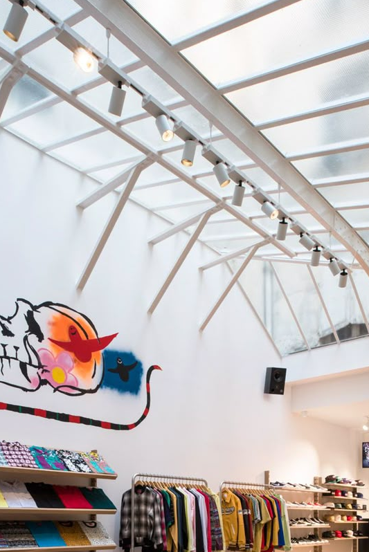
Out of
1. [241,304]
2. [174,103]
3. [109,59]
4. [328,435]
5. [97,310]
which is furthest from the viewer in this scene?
[328,435]

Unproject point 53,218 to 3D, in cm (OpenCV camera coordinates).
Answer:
(-150, -65, 767)

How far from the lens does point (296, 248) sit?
1001 centimetres

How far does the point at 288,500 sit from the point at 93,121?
7.37 metres

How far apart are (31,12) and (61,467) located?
424 centimetres

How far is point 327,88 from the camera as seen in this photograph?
5749 mm

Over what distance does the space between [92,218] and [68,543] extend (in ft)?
12.1

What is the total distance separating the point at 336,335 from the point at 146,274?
3745 mm

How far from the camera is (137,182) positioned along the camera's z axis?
27.8ft

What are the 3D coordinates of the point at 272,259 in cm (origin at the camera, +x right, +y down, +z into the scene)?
(131, -24, 1000)

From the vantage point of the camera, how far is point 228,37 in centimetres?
523

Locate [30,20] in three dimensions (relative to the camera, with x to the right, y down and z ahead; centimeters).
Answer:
(-127, -211, 554)

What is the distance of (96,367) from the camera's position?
783cm

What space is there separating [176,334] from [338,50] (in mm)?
5021

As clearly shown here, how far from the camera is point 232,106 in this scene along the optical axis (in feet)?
20.1

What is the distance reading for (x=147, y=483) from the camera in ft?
25.6

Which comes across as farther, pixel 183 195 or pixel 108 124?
pixel 183 195

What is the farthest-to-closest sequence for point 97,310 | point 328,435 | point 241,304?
point 328,435 > point 241,304 > point 97,310

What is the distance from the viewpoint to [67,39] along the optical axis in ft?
15.8

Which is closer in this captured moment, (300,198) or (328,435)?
(300,198)

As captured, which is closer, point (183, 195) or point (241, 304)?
point (183, 195)

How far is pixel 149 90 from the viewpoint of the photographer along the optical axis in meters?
6.24

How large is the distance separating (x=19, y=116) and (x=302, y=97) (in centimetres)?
289
